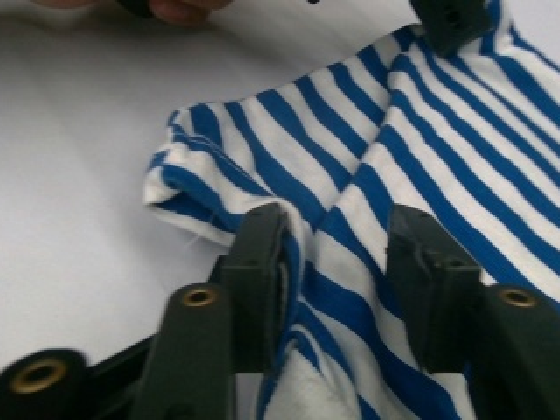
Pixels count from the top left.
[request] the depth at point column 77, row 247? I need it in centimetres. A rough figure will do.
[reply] About 11 cm.
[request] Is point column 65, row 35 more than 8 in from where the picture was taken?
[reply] No.
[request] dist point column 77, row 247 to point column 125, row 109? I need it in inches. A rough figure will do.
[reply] About 2 in apart.
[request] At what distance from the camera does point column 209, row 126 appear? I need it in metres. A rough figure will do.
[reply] The camera is 0.12 m from point column 209, row 126.
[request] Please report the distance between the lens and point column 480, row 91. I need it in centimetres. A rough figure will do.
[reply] About 16 cm from the camera.
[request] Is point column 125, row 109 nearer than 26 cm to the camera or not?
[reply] Yes.
